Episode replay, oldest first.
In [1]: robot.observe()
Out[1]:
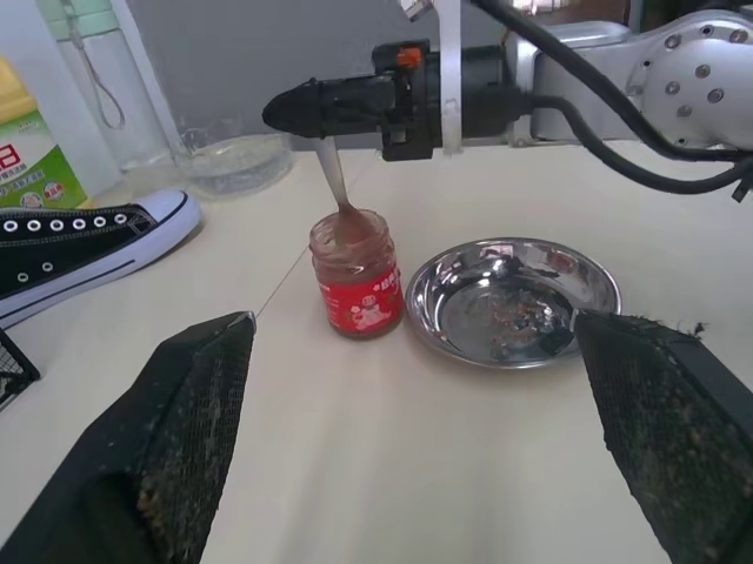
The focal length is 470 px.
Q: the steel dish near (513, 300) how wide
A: About 5.7 in
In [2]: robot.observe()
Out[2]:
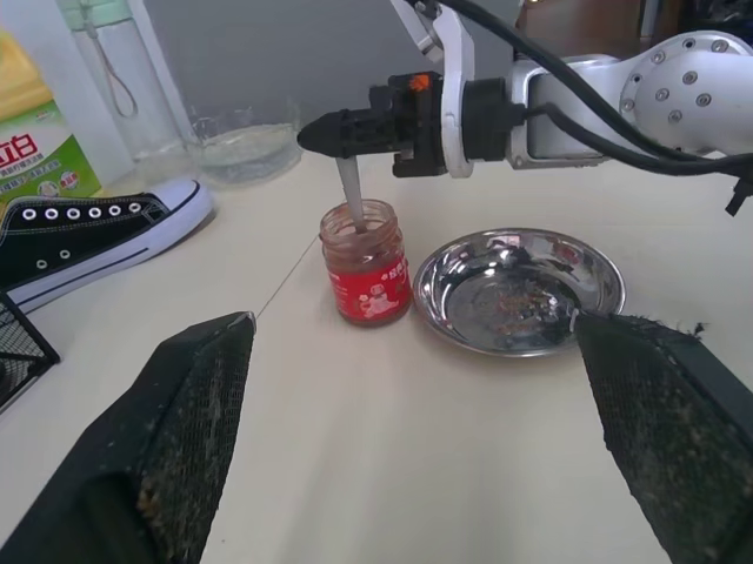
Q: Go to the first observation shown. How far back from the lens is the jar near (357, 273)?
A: About 12.7 in
